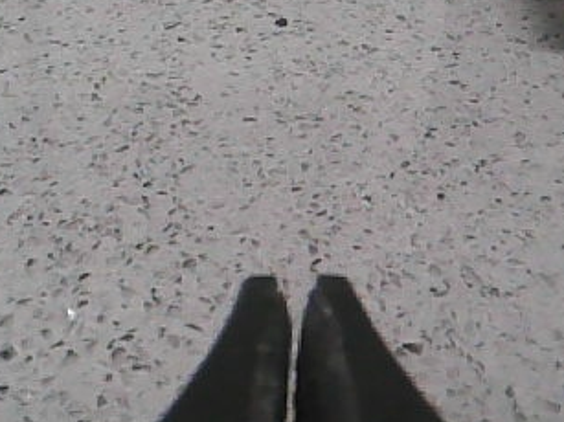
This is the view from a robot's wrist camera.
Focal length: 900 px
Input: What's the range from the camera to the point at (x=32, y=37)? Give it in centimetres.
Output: I'd estimate 24.2 centimetres.
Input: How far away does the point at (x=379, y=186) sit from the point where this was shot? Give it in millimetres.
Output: The point at (x=379, y=186) sits about 205 millimetres away.
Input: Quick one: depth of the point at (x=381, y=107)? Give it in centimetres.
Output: Roughly 22.7 centimetres.
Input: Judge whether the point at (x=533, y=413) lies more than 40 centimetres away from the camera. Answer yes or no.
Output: No
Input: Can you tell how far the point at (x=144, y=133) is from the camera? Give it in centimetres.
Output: Depth: 21.4 centimetres.
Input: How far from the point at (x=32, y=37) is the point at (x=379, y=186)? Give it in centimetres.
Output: Somewhere around 10.5 centimetres.
